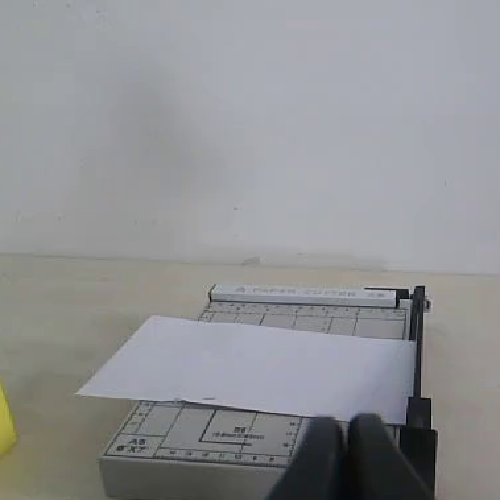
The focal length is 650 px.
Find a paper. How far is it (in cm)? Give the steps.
Position in the image: (301, 374)
Edges: (113, 355), (411, 383)
Apparent size = sqrt((411 - 113)^2 + (383 - 355)^2) = 299 px
Physical size ≈ 22.7 cm
Depth = focal length * physical size / apparent size = 650 * 22.7 / 299 = 49.3 cm
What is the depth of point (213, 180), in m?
0.700
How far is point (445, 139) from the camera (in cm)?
64.0
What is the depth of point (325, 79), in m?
0.631
